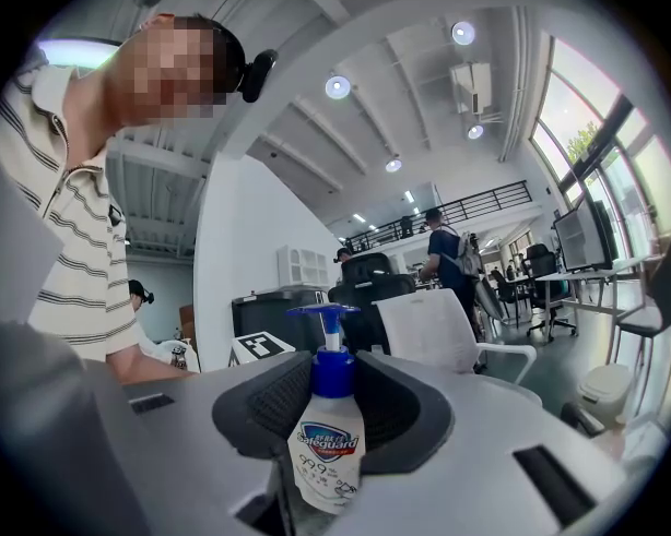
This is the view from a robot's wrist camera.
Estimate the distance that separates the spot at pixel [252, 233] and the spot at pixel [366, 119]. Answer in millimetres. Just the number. 4953
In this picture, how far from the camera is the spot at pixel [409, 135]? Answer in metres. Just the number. 4.446
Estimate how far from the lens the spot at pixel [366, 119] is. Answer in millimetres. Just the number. 4064
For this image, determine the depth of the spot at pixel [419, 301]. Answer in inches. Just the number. 30.2
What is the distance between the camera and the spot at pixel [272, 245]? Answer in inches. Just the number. 100.4
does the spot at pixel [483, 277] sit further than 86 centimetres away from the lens yes
